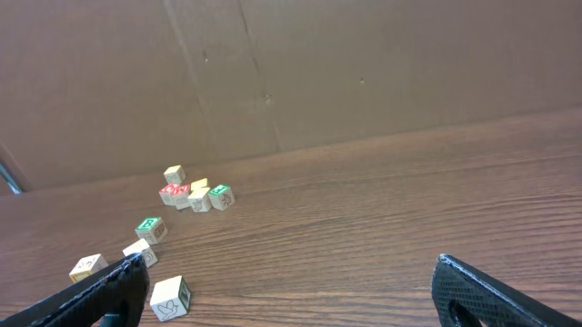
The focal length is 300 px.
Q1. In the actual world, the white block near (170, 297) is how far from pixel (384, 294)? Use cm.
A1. 21.7 centimeters.

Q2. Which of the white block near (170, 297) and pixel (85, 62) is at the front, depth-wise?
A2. The white block near (170, 297).

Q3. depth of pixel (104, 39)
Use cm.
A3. 60.3 centimeters.

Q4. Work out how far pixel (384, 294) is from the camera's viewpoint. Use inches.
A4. 11.1 inches.

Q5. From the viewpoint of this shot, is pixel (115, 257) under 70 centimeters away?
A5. Yes.

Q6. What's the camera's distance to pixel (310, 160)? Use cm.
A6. 57.7 centimeters.

